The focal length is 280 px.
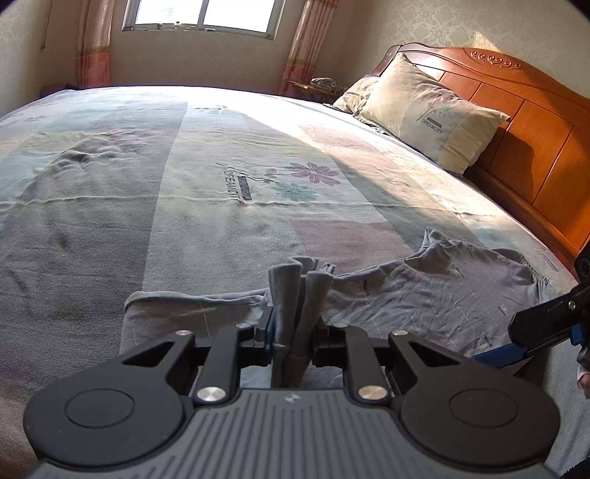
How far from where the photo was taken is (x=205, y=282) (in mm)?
239

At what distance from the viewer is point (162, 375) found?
0.207 feet

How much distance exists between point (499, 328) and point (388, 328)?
0.190 m

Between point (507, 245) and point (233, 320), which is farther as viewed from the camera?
point (507, 245)

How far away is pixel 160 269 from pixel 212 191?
0.547 ft

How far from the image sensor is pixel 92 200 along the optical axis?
282 millimetres

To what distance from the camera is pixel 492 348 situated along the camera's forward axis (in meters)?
0.251

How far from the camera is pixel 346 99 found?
5.089 ft

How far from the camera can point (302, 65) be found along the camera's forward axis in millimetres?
2083

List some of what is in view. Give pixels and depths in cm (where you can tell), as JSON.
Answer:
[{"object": "window", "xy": [199, 16]}, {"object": "grey shirt", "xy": [424, 290], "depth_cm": 29.7}, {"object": "wooden headboard", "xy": [534, 128]}, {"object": "bed", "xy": [206, 191], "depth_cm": 36.4}]

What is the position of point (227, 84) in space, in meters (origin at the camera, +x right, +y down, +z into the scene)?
(-0.586, -1.478, 2.117)

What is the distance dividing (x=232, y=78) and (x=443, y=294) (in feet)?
8.226

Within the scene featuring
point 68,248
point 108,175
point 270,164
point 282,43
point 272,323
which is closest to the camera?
point 272,323

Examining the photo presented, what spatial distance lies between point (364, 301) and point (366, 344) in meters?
0.184

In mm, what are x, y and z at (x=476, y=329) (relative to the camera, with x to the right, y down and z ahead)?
(223, 98, 267)

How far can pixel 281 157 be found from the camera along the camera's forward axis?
54.8 centimetres

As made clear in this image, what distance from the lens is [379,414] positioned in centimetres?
5.3

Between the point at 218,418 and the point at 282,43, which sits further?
the point at 282,43
